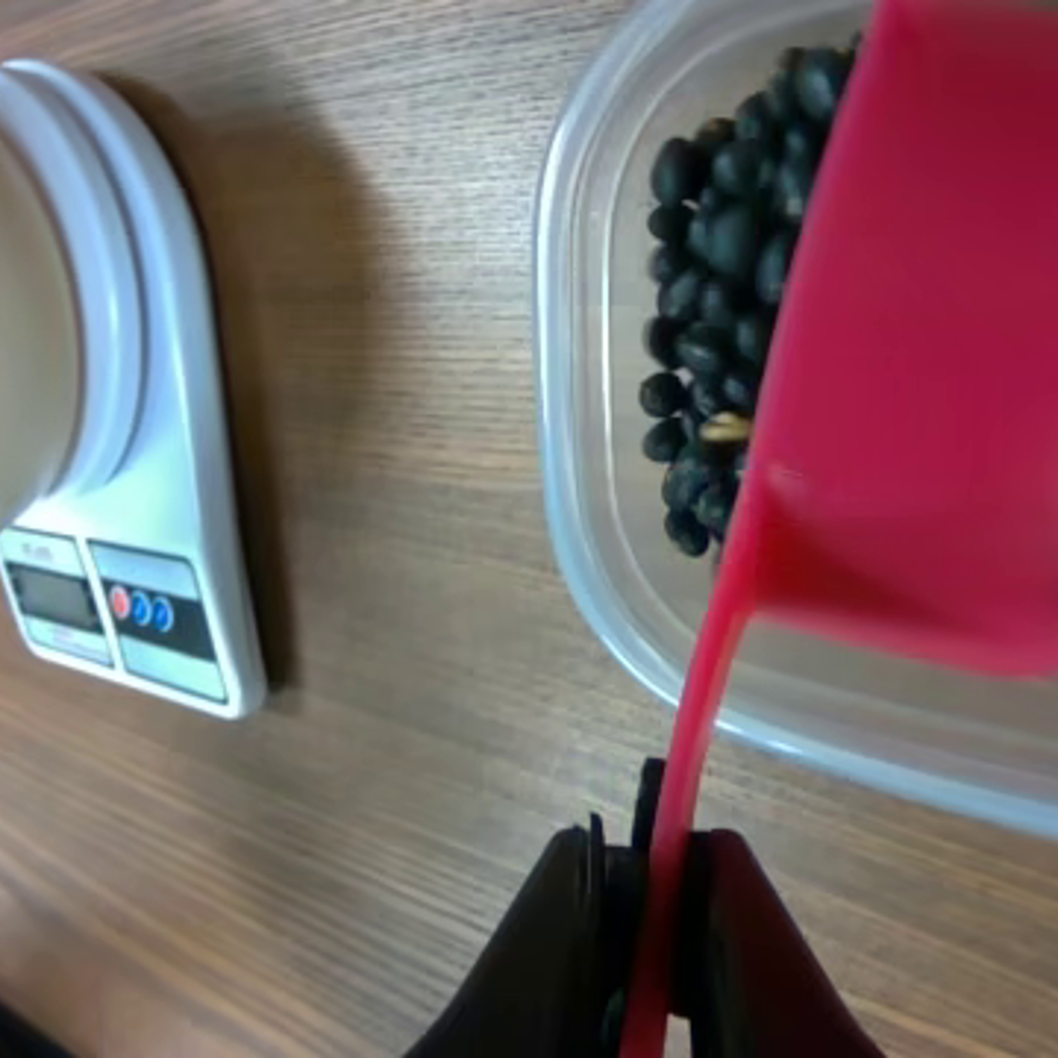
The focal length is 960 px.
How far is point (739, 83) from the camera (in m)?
0.14
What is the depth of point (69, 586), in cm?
36.6
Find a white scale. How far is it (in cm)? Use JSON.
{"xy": [121, 553], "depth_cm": 33.7}
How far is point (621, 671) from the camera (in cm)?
25.7
